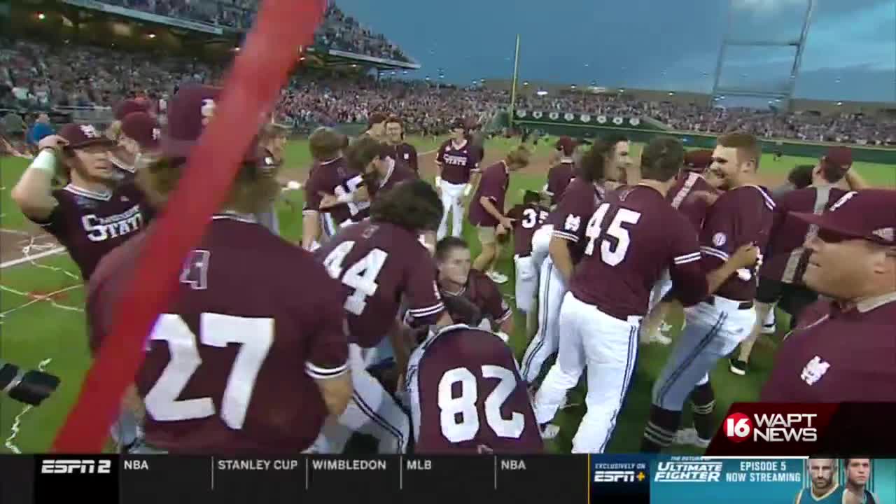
| object width the white baseball pant at (601, 366) | 0.45 m |
| range to the white baseball pant at (601, 366) | 4.10 m |
